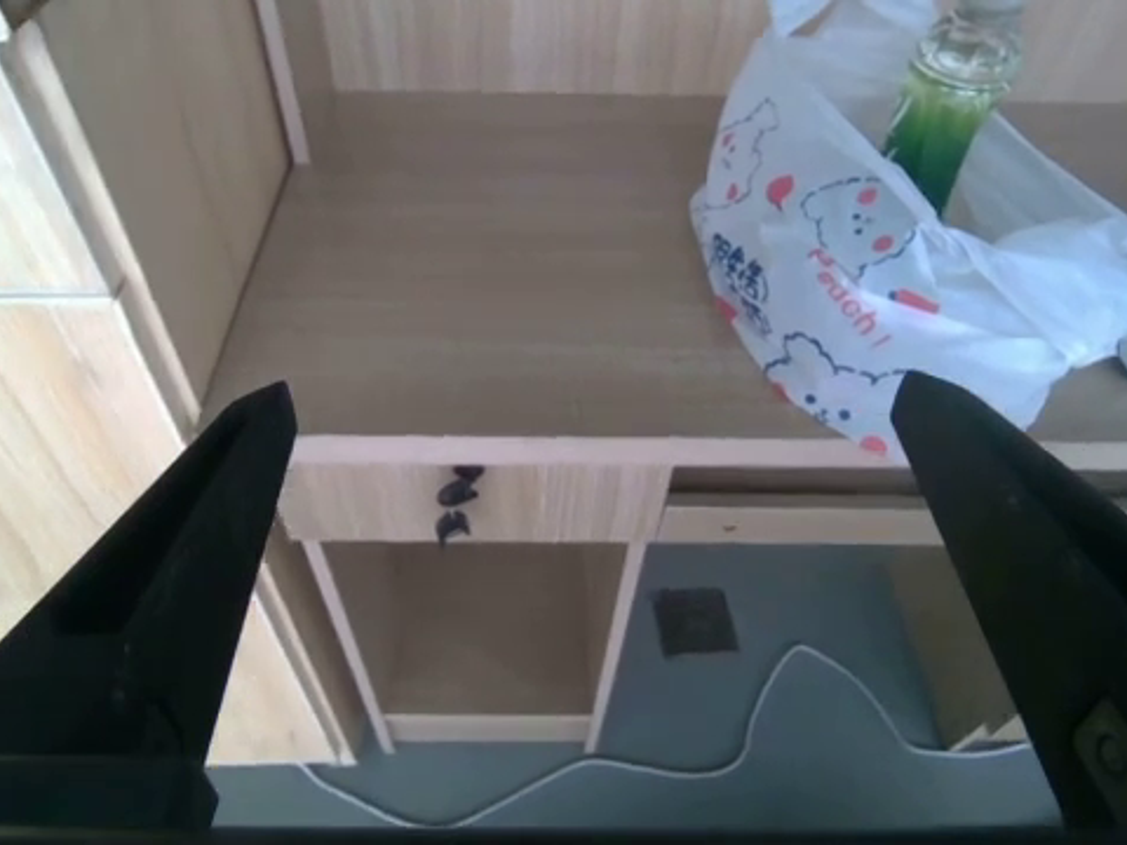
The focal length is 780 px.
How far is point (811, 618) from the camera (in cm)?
115.9
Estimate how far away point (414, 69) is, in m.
0.76
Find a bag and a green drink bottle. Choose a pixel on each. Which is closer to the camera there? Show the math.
Bag: at (872, 294), depth ≈ 43.7 cm
Green drink bottle: at (966, 66), depth ≈ 48.6 cm
Comparison: 43.7 < 48.6
Closer to the camera: bag
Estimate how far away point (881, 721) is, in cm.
107.4
